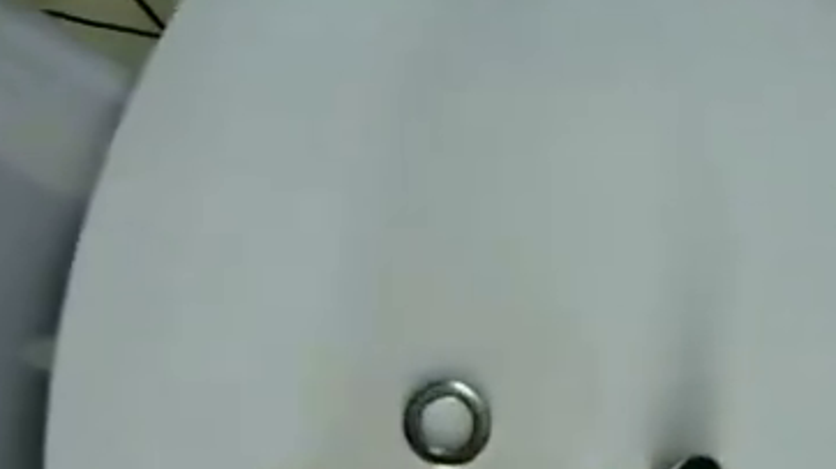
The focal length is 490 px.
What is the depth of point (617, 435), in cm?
18.9
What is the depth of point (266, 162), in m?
0.220
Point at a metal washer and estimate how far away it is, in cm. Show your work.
Location: (444, 389)
Opposite edges: (405, 422), (490, 422)
Apparent size = 490 - 405 = 85 px
Actual size ≈ 3.4 cm
Depth = focal length · actual size / apparent size = 490 · 3.4 / 85 = 19.6 cm
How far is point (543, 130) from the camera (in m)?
0.224
